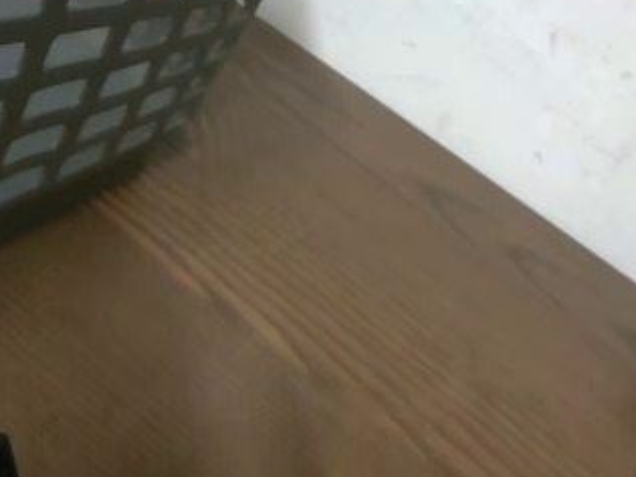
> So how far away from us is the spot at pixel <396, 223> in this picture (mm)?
465 mm
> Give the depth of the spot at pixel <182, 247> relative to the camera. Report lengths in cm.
34.4 cm
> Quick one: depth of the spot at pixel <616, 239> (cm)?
59.0 cm
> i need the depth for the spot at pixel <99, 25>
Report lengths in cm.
20.9 cm
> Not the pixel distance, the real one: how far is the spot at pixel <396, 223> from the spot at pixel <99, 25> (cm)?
29.1 cm
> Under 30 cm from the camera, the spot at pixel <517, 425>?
nope
